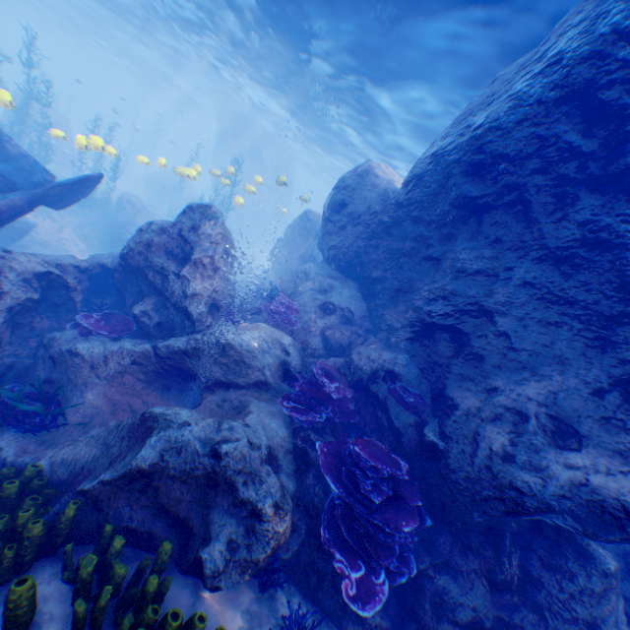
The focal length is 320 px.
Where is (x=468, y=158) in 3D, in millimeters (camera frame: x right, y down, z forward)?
(3246, -3309, 6680)

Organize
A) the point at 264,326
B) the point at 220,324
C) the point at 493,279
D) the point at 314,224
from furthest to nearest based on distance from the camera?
the point at 314,224 > the point at 220,324 > the point at 264,326 > the point at 493,279

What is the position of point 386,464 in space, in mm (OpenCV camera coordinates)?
(1060, 2216, 4680)

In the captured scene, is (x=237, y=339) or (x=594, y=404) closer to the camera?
(x=594, y=404)

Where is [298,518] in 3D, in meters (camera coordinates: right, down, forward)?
(-0.25, 3.18, 4.93)

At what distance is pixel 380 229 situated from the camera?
889 centimetres

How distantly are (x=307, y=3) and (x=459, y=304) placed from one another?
12737mm

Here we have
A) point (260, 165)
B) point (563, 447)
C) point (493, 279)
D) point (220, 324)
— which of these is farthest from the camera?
point (260, 165)

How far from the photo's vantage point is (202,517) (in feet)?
13.5

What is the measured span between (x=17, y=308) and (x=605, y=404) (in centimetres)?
1035

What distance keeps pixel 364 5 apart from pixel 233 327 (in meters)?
11.4

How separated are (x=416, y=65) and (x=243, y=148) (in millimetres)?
29439

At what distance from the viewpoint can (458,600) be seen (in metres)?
4.65

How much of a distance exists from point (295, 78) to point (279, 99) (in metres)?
6.17

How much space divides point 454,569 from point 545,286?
488cm

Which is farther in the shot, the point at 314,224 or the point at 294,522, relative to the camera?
the point at 314,224

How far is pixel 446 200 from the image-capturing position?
23.9 feet

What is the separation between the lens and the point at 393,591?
17.5 ft

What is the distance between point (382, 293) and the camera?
8781 mm

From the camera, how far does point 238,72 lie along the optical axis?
73.8ft

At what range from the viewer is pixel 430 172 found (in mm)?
7406

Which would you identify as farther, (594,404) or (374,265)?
(374,265)

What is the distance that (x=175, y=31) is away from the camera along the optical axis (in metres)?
20.8
